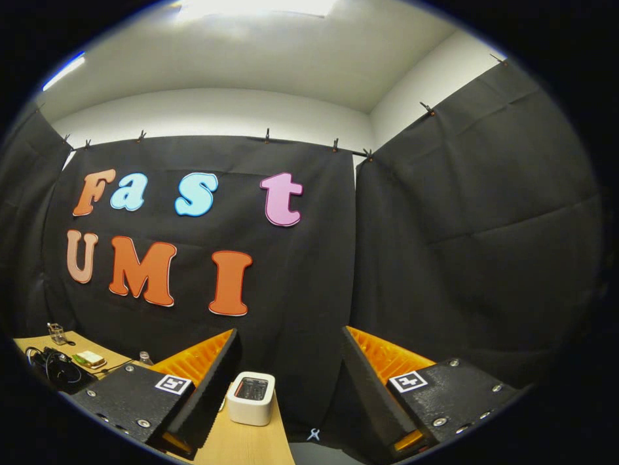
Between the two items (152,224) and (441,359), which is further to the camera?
(152,224)

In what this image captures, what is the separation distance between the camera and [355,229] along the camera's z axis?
39.82 inches

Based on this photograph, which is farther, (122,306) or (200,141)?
(200,141)

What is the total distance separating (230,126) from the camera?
5.067ft

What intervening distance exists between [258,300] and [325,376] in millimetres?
510

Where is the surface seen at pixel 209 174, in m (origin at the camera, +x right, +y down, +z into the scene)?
(-0.429, -0.304, 0.850)

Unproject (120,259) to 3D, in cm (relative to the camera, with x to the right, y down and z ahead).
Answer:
(-78.6, 10.3, 63.8)

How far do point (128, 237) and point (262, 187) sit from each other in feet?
2.11

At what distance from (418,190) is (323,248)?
0.48 meters

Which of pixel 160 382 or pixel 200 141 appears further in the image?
pixel 200 141

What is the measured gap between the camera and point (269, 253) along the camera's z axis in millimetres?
864

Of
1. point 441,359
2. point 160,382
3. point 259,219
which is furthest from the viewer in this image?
point 259,219

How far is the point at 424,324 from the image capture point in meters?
0.59

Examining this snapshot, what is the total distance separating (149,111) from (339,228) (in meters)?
2.13

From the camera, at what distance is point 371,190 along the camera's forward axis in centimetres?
105.6

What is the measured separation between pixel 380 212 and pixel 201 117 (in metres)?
1.72

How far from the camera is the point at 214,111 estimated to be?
5.004ft

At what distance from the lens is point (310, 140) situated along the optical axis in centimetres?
171.4

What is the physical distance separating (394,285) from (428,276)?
0.542 ft

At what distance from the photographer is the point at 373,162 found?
3.599 ft

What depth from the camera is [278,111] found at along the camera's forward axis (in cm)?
171.2

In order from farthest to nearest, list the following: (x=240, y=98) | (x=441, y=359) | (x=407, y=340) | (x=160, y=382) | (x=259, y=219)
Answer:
(x=240, y=98), (x=259, y=219), (x=407, y=340), (x=441, y=359), (x=160, y=382)

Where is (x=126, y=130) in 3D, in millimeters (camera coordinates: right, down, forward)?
(-1616, -1158, 1222)
